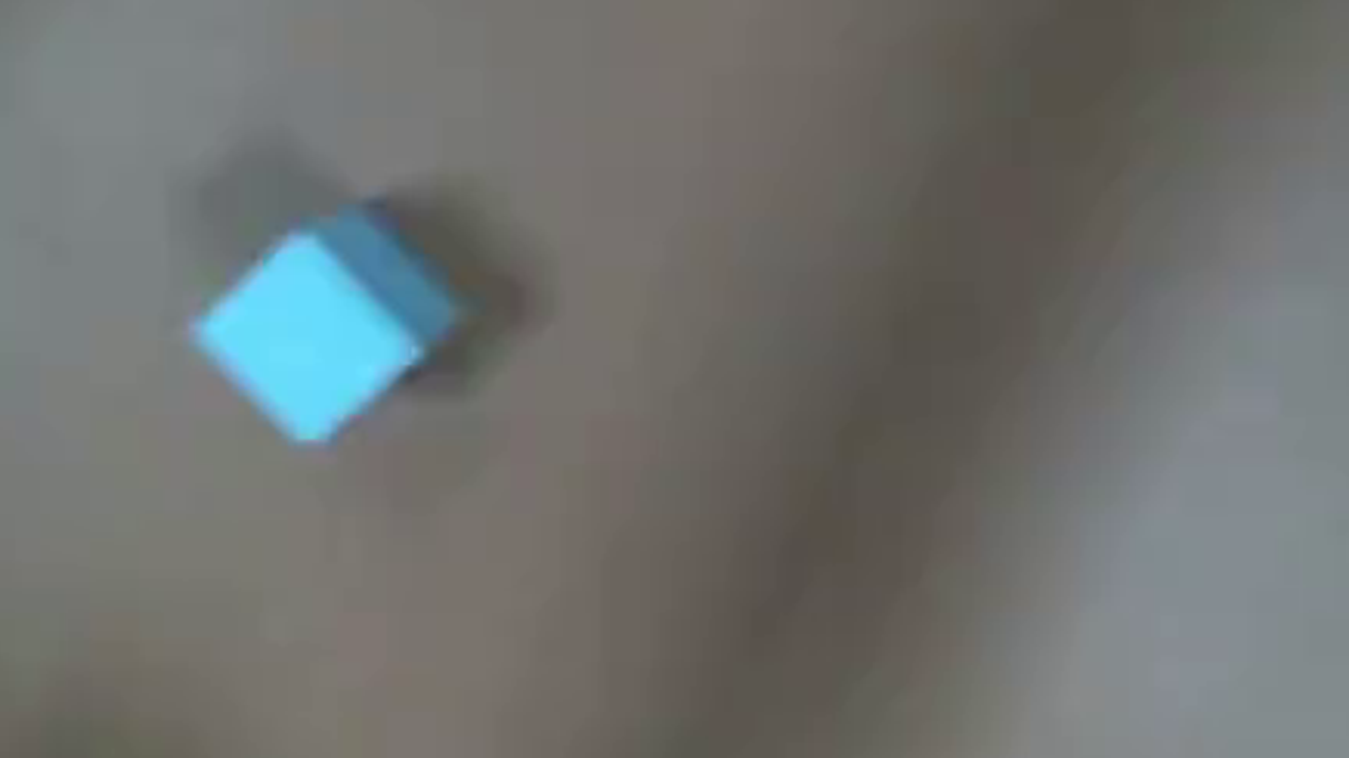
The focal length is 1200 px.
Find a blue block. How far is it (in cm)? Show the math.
Position in the image: (338, 310)
Endpoints: (248, 395), (407, 248)
Size in pixels = √((407 − 248)² + (395 − 248)²) = 217 px
Real size ≈ 8.1 cm
Depth = focal length × real size / size in pixels = 1200 × 8.1 / 217 = 44.8 cm
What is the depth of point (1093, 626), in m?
0.520
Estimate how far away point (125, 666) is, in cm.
55.9
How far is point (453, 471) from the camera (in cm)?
51.6
